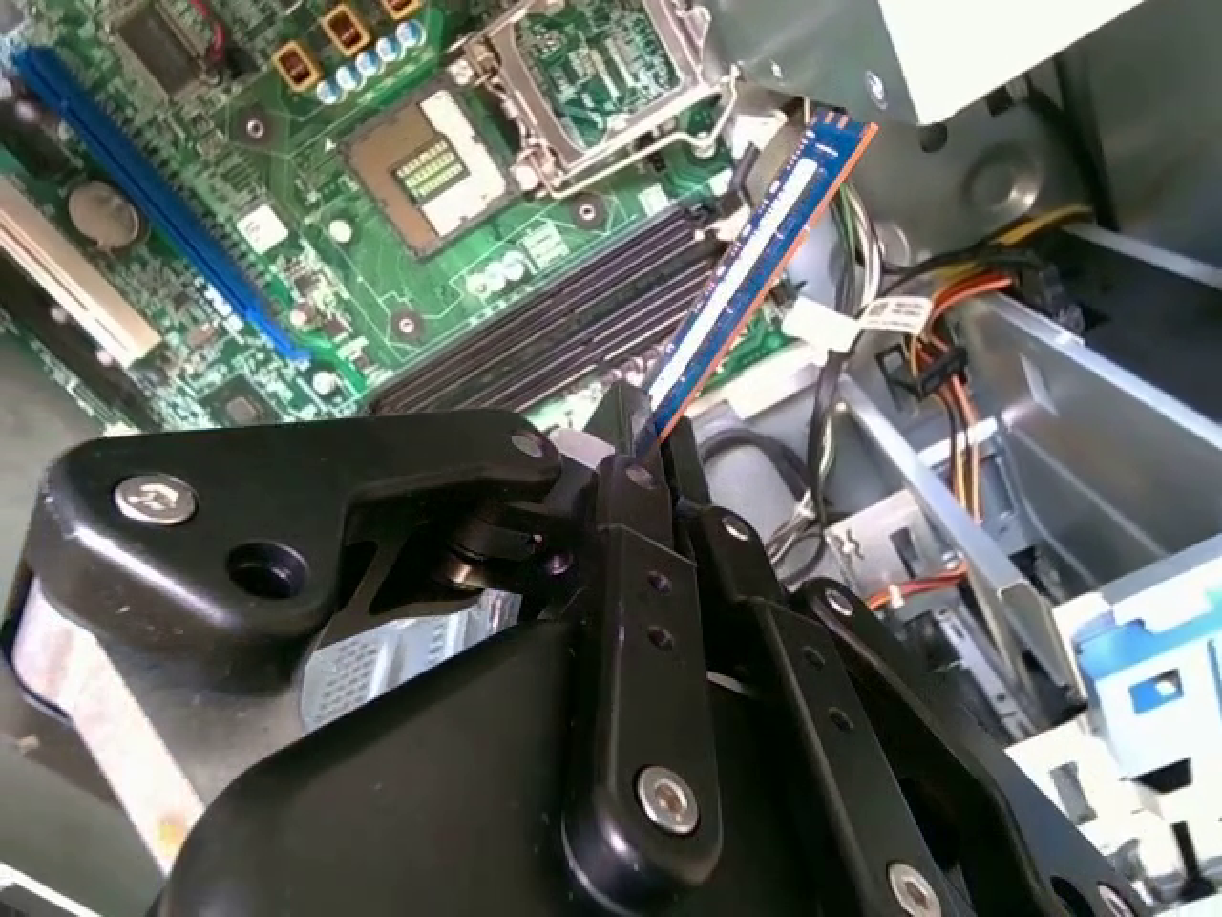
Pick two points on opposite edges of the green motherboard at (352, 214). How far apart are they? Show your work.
Actual span ≈ 19.9 cm
Edge pixels: (42, 214), (665, 214)
Span in pixels = 665 - 42 = 623 px
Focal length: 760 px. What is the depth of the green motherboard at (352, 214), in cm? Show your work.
Distance from the camera = focal length × actual span / span in pixels = 760 × 19.9 / 623 = 24.3 cm
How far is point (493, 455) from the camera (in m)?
0.106
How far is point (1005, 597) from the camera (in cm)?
17.3
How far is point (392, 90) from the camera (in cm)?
23.0
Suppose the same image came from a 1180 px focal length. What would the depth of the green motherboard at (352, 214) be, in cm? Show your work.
Distance from the camera = focal length × actual span / span in pixels = 1180 × 19.9 / 623 = 37.7 cm
